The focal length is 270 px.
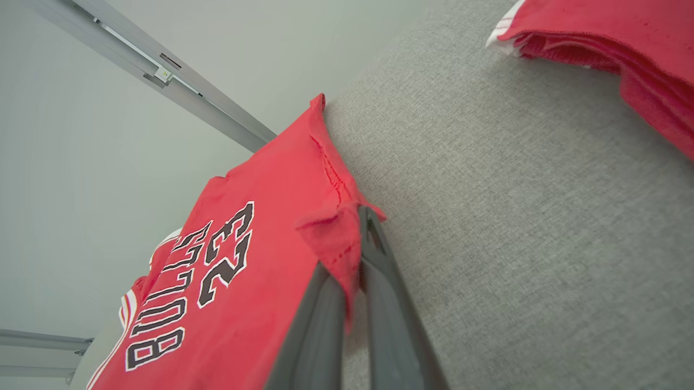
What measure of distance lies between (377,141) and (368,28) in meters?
0.425

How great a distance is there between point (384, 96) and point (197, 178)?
57.3cm

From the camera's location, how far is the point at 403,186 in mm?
181

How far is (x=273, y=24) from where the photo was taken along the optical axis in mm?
481

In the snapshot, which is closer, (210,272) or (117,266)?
(210,272)

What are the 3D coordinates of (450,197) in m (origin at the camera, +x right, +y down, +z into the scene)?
(0.062, 0.003, 0.157)

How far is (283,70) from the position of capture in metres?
0.538

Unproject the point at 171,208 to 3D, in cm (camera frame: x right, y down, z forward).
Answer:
(-45.2, 4.0, 68.3)

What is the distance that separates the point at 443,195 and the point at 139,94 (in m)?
0.594

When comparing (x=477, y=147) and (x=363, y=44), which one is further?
(x=363, y=44)

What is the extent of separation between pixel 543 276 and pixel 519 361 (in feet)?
0.122

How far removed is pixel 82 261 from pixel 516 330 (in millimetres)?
1012

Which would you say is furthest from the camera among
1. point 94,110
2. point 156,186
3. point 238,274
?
point 156,186

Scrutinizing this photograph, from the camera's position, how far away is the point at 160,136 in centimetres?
55.9

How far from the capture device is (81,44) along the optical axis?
1.380 ft

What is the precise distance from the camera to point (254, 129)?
23.92 inches

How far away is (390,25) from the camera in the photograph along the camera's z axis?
1.765 feet

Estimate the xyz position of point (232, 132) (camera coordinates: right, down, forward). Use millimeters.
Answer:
(-255, -137, 601)

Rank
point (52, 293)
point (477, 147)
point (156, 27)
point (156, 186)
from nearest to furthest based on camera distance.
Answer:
point (477, 147) → point (156, 27) → point (156, 186) → point (52, 293)

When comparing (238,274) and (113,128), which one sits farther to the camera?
(113,128)

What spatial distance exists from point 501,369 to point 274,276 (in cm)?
13.7

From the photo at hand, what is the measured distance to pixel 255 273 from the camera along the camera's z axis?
0.198 meters

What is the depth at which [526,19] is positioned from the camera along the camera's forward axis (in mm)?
133
